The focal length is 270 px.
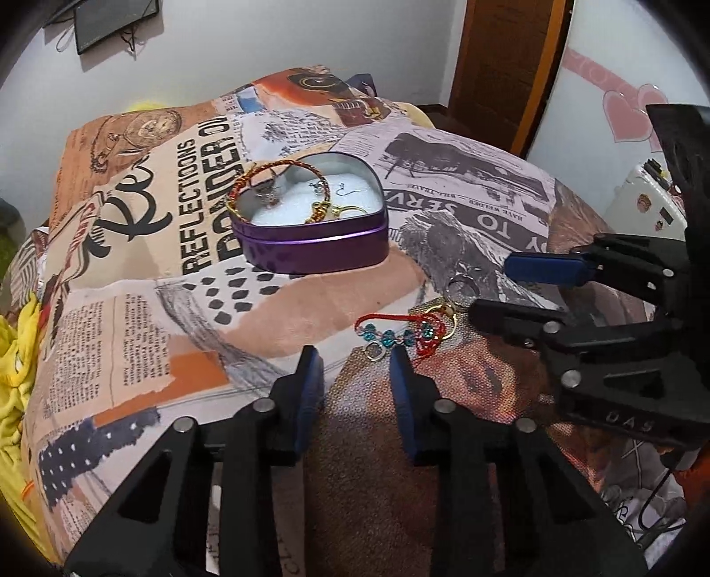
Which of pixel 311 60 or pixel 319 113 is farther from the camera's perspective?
pixel 311 60

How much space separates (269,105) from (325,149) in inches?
14.71

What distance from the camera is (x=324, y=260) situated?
0.496ft

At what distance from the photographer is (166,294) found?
0.463 feet

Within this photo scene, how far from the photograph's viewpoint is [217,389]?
9.8cm

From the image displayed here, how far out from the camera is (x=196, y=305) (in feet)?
0.472

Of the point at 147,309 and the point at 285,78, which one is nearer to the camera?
the point at 147,309

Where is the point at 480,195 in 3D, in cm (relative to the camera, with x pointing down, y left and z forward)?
(-7.4, -10.2, 19.8)

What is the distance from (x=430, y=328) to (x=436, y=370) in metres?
0.024

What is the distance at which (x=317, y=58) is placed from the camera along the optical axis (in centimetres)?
108.5

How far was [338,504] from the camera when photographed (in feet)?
0.249

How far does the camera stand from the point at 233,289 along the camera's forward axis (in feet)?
0.503

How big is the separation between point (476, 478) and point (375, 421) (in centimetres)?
6.3

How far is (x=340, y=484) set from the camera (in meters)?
0.083

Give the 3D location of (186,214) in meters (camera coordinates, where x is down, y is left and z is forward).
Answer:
(-0.062, 0.147, 0.198)

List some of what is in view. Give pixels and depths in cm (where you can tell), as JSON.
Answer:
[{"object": "wooden door", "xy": [501, 66]}, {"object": "purple heart-shaped tin", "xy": [320, 250], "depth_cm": 14.6}, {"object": "collage-print bedspread", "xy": [177, 310], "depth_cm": 13.4}, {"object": "silver ring", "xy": [463, 286]}, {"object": "braided bangle", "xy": [266, 175]}]

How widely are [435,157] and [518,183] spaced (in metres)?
0.088

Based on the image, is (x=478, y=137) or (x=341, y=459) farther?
(x=478, y=137)
